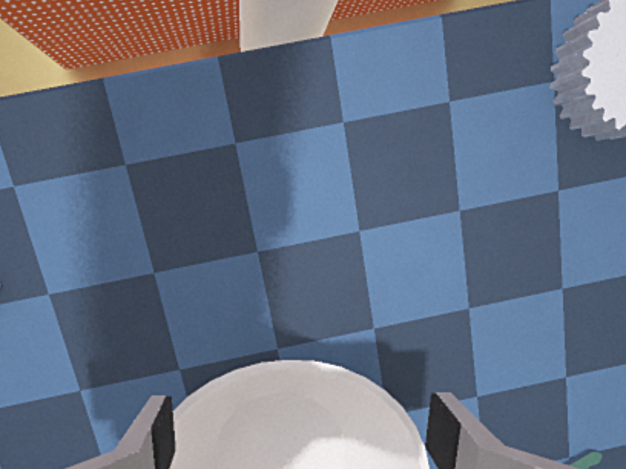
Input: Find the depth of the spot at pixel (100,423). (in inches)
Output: Around 5.8 in.
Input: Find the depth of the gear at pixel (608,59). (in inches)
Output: Around 6.3 in.
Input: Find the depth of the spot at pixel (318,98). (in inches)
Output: Around 6.2 in.
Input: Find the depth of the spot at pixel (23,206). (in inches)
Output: Around 5.5 in.
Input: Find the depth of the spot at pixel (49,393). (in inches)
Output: Around 5.7 in.
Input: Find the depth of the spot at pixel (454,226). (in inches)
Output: Around 6.7 in.
